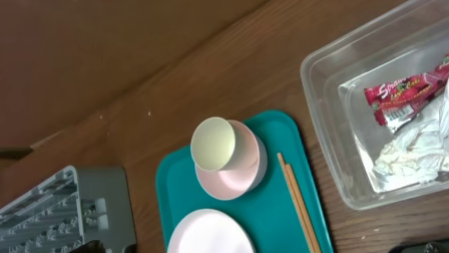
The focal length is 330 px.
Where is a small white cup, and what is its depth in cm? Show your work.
Position in the image: (223, 147)
Edges: (190, 145), (252, 141)
Apparent size = √((252 - 190)² + (145 - 141)²) = 62 px
True size ≈ 9.1 cm
Depth = focal length · true size / apparent size = 330 · 9.1 / 62 = 48.4 cm
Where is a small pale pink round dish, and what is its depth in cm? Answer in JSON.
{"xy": [227, 185], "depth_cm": 49.0}
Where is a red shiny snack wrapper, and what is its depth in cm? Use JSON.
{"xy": [398, 97], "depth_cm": 37.9}
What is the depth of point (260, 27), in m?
0.554
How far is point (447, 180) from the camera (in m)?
0.363
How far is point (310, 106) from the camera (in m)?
0.372
